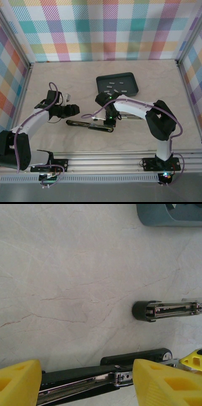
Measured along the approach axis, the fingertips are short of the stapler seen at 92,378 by 49 mm.
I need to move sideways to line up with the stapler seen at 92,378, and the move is 6 mm to the right.
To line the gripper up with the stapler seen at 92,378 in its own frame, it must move 67 mm down.
